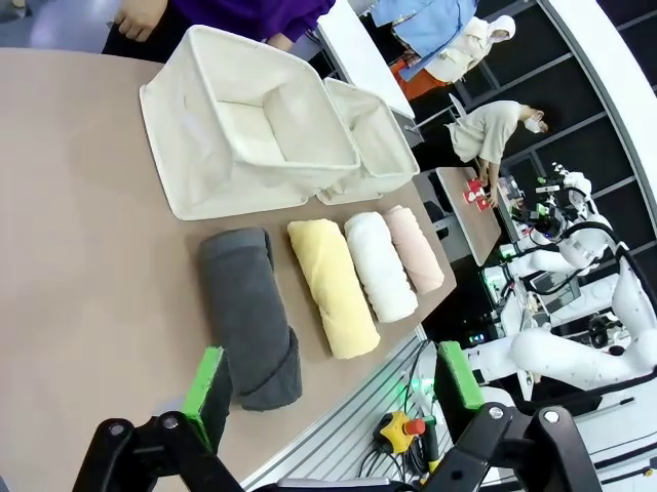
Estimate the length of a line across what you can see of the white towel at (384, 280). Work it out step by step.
Real size ≈ 20.4 cm
Edges: (358, 215), (400, 318)
Size in the image = √((400 − 358)² + (318 − 215)²) = 111 px
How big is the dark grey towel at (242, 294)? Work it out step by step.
Real size ≈ 19.9 cm
Edges: (225, 233), (274, 408)
Size in the image = √((274 − 225)² + (408 − 233)²) = 182 px
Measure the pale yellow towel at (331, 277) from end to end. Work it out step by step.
Real size ≈ 21.2 cm
Edges: (310, 221), (360, 354)
Size in the image = √((360 − 310)² + (354 − 221)²) = 142 px
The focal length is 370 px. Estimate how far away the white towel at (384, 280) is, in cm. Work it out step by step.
Distance = focal length × real size ÷ size in the image = 370 × 20.4 ÷ 111 = 68.0 cm
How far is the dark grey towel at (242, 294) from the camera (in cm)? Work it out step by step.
Distance = focal length × real size ÷ size in the image = 370 × 19.9 ÷ 182 = 40.5 cm
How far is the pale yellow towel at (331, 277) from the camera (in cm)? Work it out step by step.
Distance = focal length × real size ÷ size in the image = 370 × 21.2 ÷ 142 = 55.2 cm
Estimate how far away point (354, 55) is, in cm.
127.2
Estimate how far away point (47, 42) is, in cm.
107.5
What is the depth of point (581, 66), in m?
3.126
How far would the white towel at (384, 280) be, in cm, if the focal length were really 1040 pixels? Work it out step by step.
Distance = focal length × real size ÷ size in the image = 1040 × 20.4 ÷ 111 = 191.1 cm
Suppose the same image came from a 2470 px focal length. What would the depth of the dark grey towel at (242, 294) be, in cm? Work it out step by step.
Distance = focal length × real size ÷ size in the image = 2470 × 19.9 ÷ 182 = 270.1 cm
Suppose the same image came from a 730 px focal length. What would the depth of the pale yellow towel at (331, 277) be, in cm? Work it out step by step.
Distance = focal length × real size ÷ size in the image = 730 × 21.2 ÷ 142 = 109.0 cm
